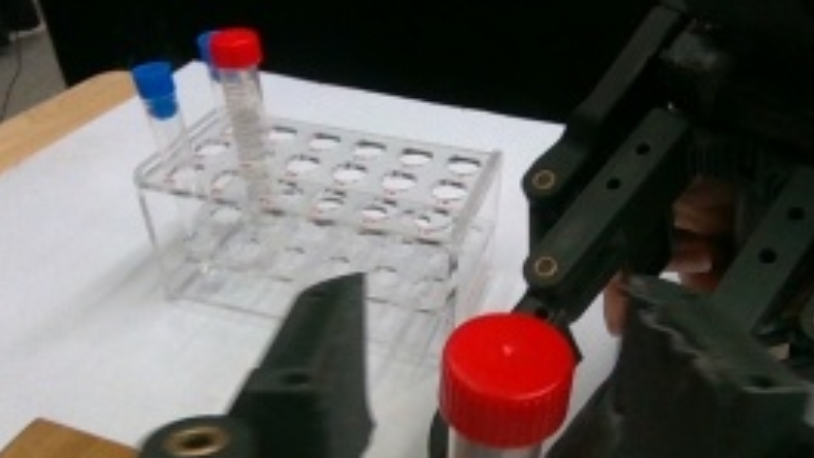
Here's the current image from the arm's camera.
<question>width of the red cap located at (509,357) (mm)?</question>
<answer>20 millimetres</answer>
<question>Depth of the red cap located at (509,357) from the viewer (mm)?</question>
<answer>Maybe 106 millimetres.</answer>
